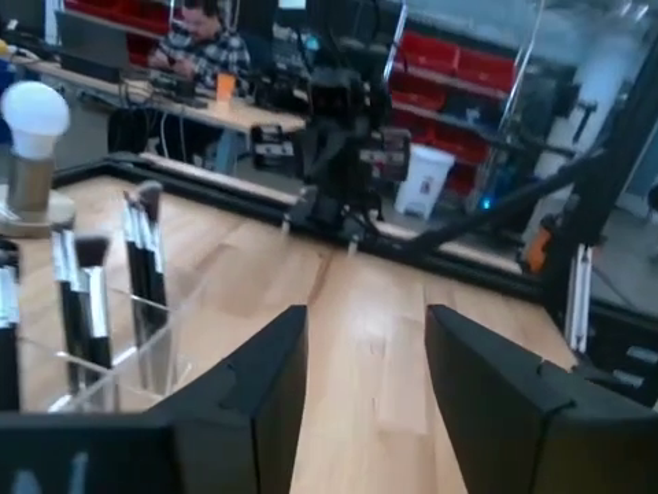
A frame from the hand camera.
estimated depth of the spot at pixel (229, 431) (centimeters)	5.2
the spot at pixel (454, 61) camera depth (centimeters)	373.7
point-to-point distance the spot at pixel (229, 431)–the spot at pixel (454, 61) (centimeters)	415.2
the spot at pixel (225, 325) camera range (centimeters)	42.1
